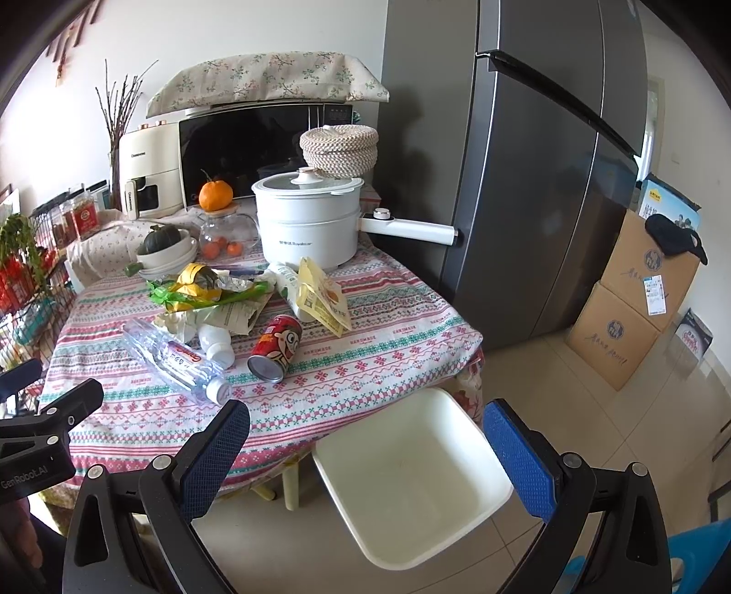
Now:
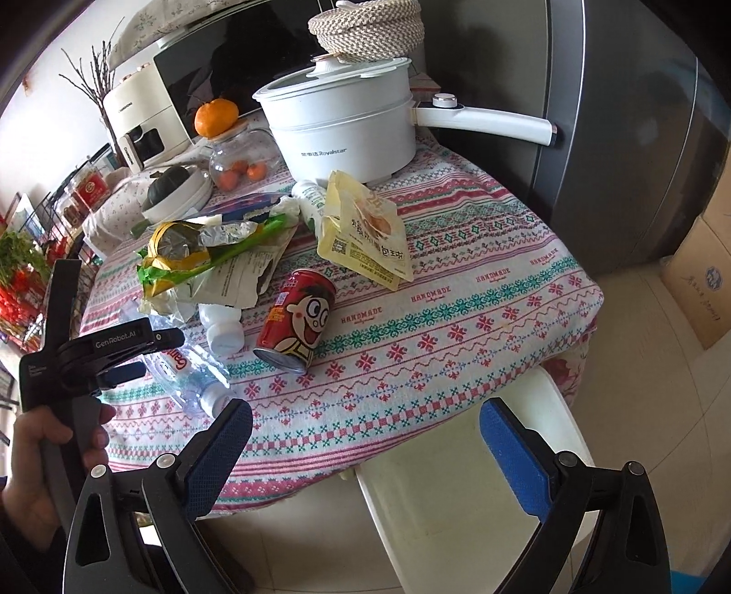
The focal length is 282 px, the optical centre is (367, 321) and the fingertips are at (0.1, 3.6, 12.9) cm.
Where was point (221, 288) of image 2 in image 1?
[224, 320]
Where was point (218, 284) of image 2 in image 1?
[222, 317]
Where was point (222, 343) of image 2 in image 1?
[220, 358]
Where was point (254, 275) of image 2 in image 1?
[246, 317]
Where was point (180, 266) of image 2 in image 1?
[204, 295]
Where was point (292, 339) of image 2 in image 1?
[278, 352]
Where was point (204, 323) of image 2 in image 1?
[203, 345]
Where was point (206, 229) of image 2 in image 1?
[221, 277]
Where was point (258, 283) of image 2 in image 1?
[248, 323]
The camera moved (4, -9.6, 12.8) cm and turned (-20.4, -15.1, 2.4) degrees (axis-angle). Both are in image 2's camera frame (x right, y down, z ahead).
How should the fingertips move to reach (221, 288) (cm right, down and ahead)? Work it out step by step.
Match in image 1: (224, 320)
Lens distortion: significant, but it mostly cancels in the depth
Corrected for the turn = (224, 320) rotated by (20.4, 15.1, -2.4) degrees = (301, 224)
Parallax in x = 301 - 221 = 80 px
Pixels from centre = 301 - 367 = -66 px
Depth = (focal length * move right - pixels from centre * move ahead) / parallax = (282 * 4 - (-66) * 12.8) / 80 = (1128 - (-844.8)) / 80 = 1972.8 / 80 = 24.7 cm
Right of the camera: about -14.1 cm
Down from the camera: about -3.2 cm
Offset = (right, down, depth) - fingertips = (-14.1, -3.2, 24.7) - (0.1, 3.6, 12.9) = (-14.2, -6.8, 11.8) cm
Between the fingers? no
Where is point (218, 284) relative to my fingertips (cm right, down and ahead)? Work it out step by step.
Match in image 1: (222, 317)
Lens distortion: significant, but it mostly cancels in the depth
Corrected for the turn = (222, 317) rotated by (20.4, 15.1, -2.4) degrees = (299, 221)
Parallax in x = 299 - 218 = 81 px
Pixels from centre = 299 - 367 = -68 px
Depth = (focal length * move right - pixels from centre * move ahead) / parallax = (282 * 4 - (-68) * 12.8) / 81 = (1128 - (-870.4)) / 81 = 1998.4 / 81 = 24.7 cm
Right of the camera: about -14.6 cm
Down from the camera: about -3.6 cm
Offset = (right, down, depth) - fingertips = (-14.6, -3.6, 24.7) - (0.1, 3.6, 12.9) = (-14.7, -7.2, 11.8) cm
Between the fingers? no
